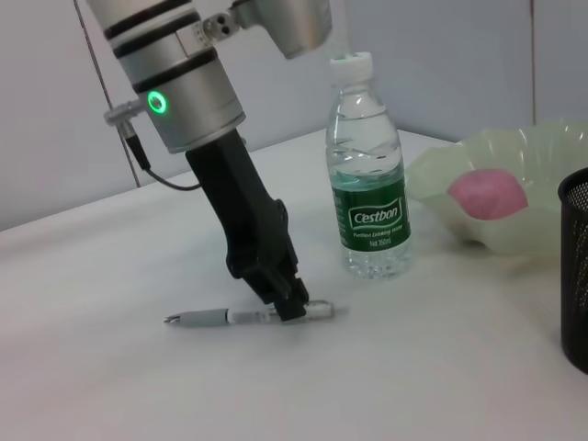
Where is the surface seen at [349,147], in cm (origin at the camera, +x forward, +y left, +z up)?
(42.2, -3.7, 5.7)

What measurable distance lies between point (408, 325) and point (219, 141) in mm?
188

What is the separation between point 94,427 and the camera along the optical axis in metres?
0.365

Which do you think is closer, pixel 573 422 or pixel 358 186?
pixel 573 422

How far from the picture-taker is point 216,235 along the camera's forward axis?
613 mm

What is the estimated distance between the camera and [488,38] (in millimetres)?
632

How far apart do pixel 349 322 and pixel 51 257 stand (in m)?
0.393

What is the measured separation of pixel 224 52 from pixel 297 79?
0.128 m

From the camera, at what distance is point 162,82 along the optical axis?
32.3 cm

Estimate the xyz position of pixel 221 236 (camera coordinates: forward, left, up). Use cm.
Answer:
(61.0, 8.6, -1.6)

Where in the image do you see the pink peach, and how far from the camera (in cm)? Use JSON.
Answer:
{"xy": [489, 195], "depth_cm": 45.3}

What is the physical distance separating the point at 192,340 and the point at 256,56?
0.550 m

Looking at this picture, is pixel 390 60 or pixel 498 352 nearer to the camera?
pixel 498 352

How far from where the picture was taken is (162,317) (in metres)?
0.476

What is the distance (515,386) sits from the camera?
329mm

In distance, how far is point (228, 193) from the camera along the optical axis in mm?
354

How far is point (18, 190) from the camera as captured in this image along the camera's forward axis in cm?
77.5

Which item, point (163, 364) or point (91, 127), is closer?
point (163, 364)

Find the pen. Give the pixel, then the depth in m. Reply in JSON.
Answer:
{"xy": [241, 315], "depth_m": 0.445}
